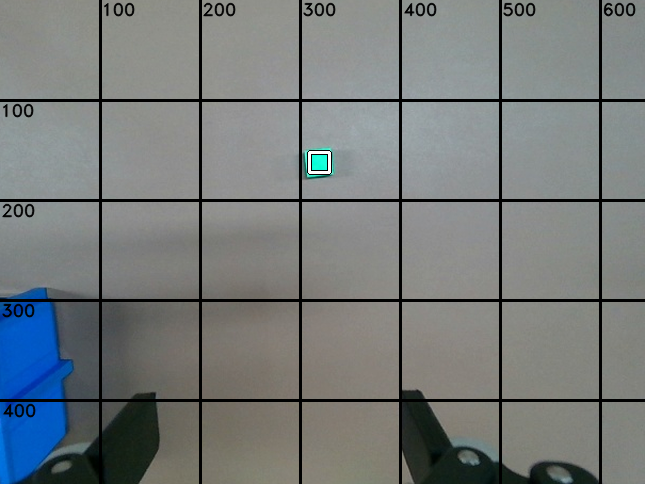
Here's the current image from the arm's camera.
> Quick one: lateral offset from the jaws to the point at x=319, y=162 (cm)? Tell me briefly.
Maybe 3.1cm right.
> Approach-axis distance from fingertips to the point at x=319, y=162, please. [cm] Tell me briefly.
Roughly 39.8cm ahead of the tips.
